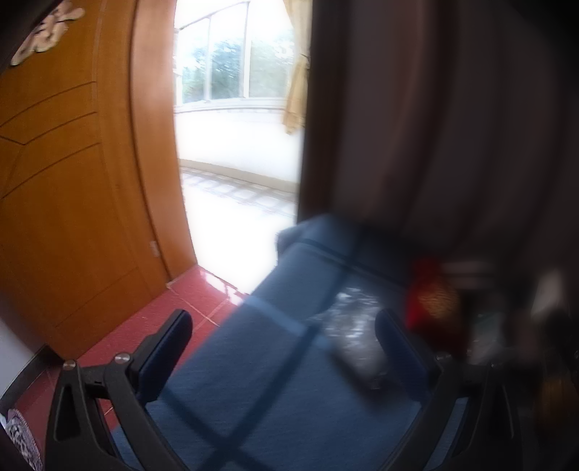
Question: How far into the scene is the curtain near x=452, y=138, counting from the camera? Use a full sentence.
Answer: The depth of the curtain near x=452, y=138 is 15.9 cm.

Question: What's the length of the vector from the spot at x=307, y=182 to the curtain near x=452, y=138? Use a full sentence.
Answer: The actual distance between the spot at x=307, y=182 and the curtain near x=452, y=138 is close to 23.7 cm.

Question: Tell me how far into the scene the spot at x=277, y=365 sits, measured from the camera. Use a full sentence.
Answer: The z-distance from the camera to the spot at x=277, y=365 is 14.1 cm.

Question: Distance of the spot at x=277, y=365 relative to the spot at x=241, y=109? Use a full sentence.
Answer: The estimated distance from the spot at x=277, y=365 to the spot at x=241, y=109 is 249.5 cm.

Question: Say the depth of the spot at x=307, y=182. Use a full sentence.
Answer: The spot at x=307, y=182 lies at roughly 35.1 cm from the camera.

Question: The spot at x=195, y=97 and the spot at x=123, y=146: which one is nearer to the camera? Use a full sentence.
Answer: Comparing the spot at x=195, y=97 with the spot at x=123, y=146, the nearer to the camera is the spot at x=123, y=146.

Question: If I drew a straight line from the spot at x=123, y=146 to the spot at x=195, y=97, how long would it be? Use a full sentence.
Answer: The direct distance between the spot at x=123, y=146 and the spot at x=195, y=97 works out to 220.7 cm.

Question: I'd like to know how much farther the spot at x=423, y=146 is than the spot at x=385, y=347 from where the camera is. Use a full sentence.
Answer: The camera's distance to the spot at x=423, y=146 is greater than its distance to the spot at x=385, y=347 by 9.7 cm.

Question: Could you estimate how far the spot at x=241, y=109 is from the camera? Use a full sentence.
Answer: The spot at x=241, y=109 is at a depth of 202.0 cm.

